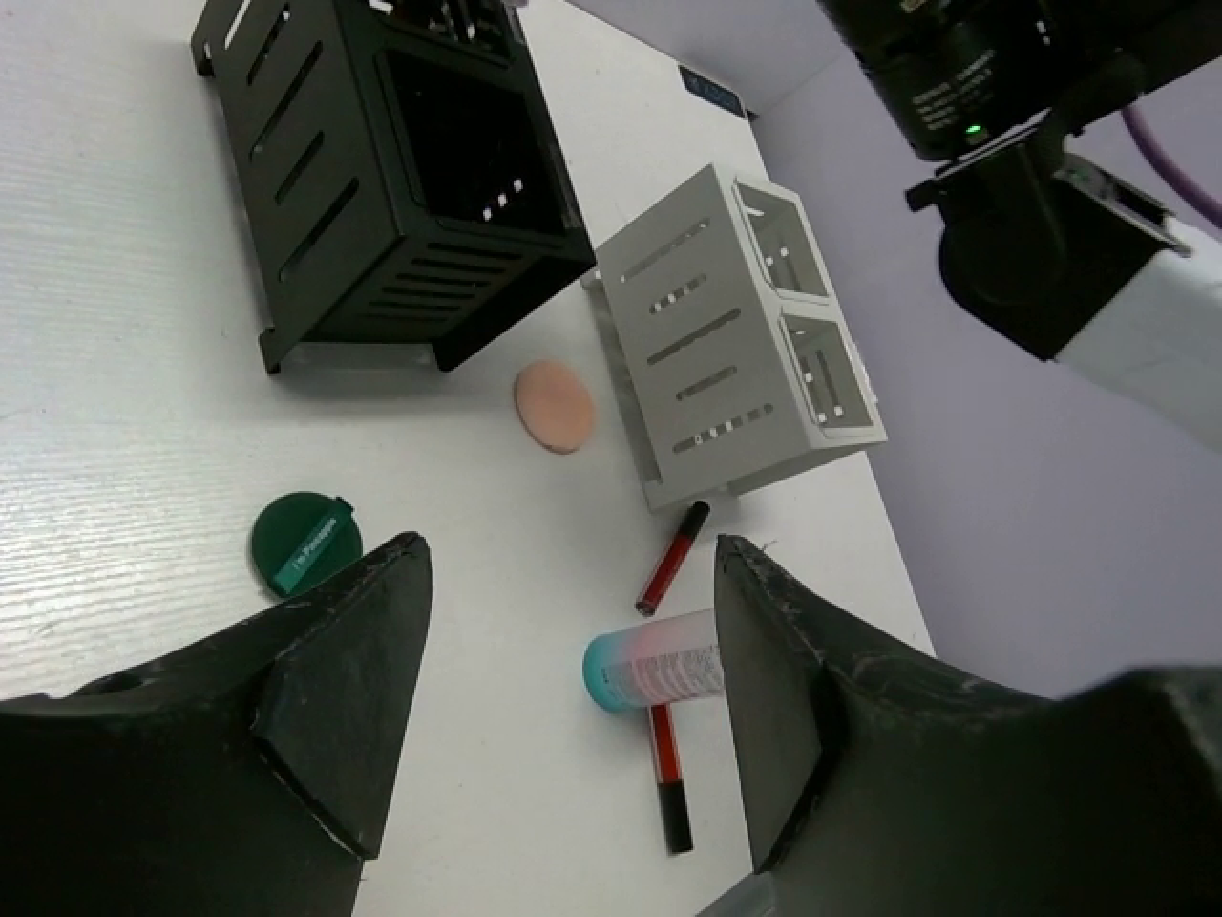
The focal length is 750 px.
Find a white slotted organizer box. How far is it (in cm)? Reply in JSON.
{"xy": [753, 392], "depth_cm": 45.2}
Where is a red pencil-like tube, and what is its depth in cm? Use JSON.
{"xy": [697, 514], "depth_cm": 53.1}
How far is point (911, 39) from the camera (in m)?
0.266
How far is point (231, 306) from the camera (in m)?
0.358
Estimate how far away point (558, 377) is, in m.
0.487
